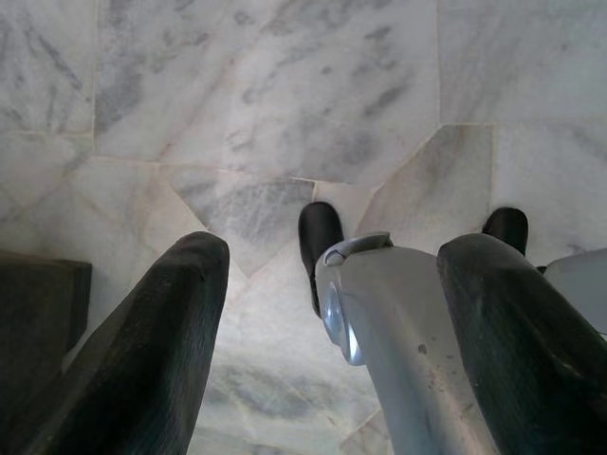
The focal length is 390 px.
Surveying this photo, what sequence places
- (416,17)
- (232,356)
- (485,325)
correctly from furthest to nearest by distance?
(232,356) → (416,17) → (485,325)

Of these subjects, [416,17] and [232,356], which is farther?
[232,356]

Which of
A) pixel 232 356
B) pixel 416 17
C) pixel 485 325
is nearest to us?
pixel 485 325

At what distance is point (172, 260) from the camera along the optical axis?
0.08 metres

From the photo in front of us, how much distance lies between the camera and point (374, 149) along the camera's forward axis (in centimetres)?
60.5

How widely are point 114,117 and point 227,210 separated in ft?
0.77

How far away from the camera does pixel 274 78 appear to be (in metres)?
0.59

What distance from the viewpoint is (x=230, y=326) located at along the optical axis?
2.120ft

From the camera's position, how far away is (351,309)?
225mm

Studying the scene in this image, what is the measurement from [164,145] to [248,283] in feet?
0.86

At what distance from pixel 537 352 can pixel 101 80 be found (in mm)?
700

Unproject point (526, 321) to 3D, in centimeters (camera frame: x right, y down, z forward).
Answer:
(3.8, 1.6, 6.5)

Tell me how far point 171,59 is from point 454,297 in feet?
2.05

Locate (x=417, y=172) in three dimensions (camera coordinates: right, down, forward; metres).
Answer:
(0.180, -0.085, 0.610)

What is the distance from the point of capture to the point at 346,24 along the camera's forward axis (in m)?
0.58

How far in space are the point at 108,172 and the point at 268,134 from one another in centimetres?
27.1

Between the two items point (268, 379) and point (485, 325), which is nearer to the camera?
point (485, 325)

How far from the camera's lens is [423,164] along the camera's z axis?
60.8 centimetres

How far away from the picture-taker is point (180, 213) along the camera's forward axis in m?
0.63

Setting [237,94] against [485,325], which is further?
[237,94]

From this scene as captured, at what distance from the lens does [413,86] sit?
59.3 cm

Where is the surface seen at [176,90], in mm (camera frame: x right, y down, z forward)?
(-202, -214, 602)

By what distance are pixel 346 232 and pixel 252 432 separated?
389 mm
